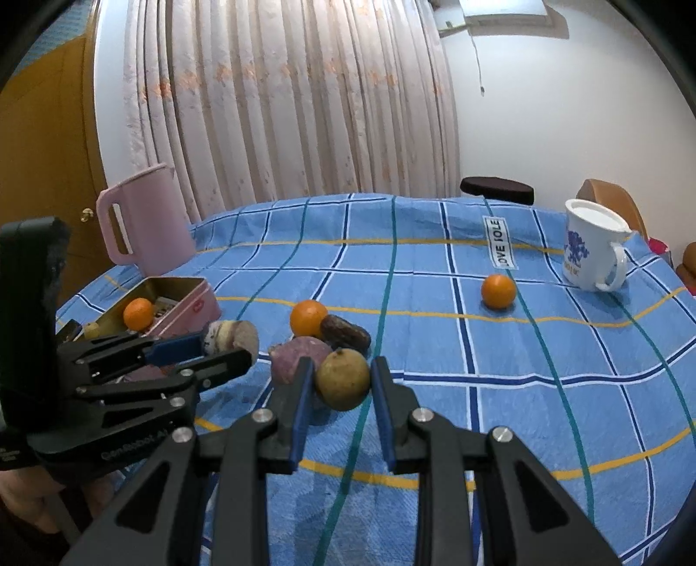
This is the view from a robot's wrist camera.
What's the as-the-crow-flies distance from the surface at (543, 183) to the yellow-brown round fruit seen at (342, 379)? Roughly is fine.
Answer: 260 cm.
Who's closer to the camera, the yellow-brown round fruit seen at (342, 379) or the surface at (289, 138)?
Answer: The yellow-brown round fruit seen at (342, 379).
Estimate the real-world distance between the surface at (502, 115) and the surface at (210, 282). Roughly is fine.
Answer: 260 cm.
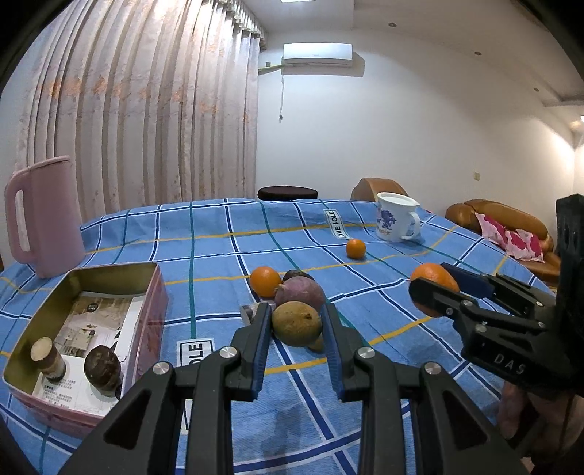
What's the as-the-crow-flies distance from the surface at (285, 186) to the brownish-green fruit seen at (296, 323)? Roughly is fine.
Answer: 262 cm.
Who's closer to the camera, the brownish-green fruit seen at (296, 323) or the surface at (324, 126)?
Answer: The brownish-green fruit seen at (296, 323).
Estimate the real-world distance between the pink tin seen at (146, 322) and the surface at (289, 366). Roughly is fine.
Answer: 13 cm.
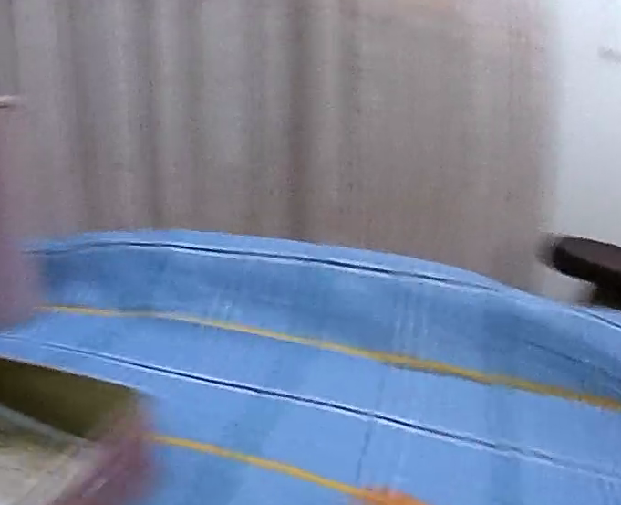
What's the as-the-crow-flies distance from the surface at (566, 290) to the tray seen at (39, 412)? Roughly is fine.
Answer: 255 cm.
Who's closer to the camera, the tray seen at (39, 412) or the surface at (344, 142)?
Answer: The tray seen at (39, 412).
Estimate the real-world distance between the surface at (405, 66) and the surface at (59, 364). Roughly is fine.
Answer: 159 cm.
